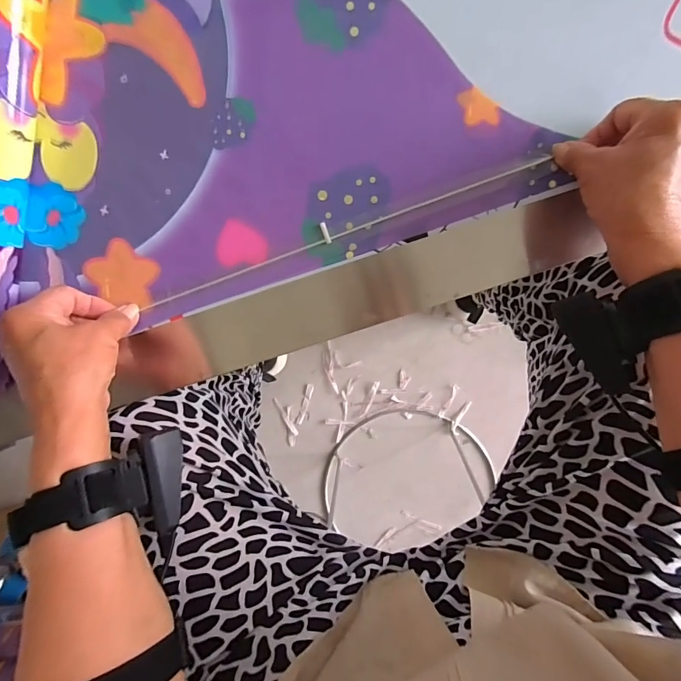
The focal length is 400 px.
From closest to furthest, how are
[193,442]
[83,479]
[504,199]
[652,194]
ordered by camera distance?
[652,194] → [83,479] → [504,199] → [193,442]

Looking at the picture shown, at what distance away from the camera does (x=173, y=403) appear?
0.37m

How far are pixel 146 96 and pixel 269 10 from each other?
4.71 inches

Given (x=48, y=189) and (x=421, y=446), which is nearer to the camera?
(x=48, y=189)

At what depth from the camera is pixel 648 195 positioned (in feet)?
0.75

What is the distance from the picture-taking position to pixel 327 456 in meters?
0.83

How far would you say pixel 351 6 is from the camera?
11.72 inches

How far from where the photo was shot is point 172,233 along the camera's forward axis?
0.33 metres

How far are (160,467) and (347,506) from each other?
62.5 cm

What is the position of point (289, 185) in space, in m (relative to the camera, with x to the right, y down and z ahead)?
(-0.041, -0.127, 0.322)

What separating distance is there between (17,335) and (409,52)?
347 millimetres

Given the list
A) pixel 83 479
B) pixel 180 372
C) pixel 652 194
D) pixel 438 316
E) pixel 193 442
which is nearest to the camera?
pixel 652 194

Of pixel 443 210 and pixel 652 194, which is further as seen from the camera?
pixel 443 210

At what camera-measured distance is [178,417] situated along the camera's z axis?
358mm

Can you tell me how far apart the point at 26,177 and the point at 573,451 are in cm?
48.7

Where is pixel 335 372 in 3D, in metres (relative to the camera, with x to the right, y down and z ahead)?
(-0.007, 0.062, 0.812)

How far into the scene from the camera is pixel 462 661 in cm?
22.0

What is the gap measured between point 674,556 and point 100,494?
0.38 metres

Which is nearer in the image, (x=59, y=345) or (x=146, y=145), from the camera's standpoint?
(x=59, y=345)

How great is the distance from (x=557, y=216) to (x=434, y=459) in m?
0.58

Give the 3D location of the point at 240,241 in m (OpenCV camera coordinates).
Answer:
(-0.082, -0.083, 0.330)

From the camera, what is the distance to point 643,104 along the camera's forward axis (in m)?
0.24

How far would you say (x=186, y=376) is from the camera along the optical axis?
42.4cm
